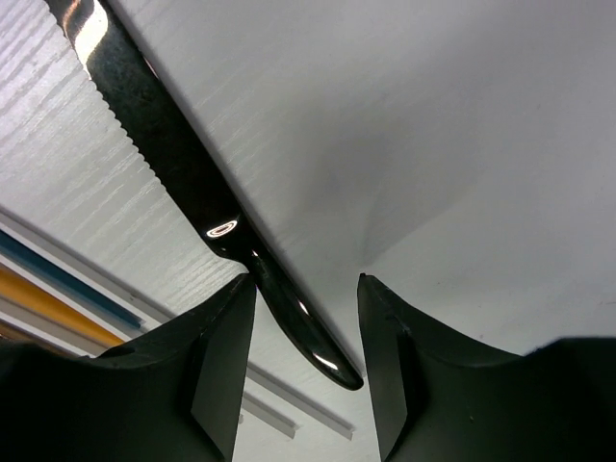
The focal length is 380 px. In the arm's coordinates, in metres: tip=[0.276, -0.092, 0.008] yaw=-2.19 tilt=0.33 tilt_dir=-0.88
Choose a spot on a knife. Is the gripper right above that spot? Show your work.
Knife: at (150, 117)
Going straight down, the gripper lands at: (303, 271)
Offset right in the image ≈ -0.047 m
Offset up in the image ≈ 0.065 m
Image right, in the arm's axes = (cos(yaw), sin(yaw)) = (cos(-2.19), sin(-2.19)) = (-0.580, -0.814)
Image up, in the arm's axes = (-sin(yaw), cos(yaw)) = (0.814, -0.580)
Move = offset right · image right + offset up · image up = -0.047 · (-0.580, -0.814) + 0.065 · (0.814, -0.580) = (0.080, 0.001) m
Goal = tip + move = (0.276, -0.092) + (0.080, 0.001) = (0.356, -0.091) m
Length of the move = √(0.080² + 0.001²) = 0.080 m
Lined up (within 0.02 m)? 0.080 ≥ 0.02, so no
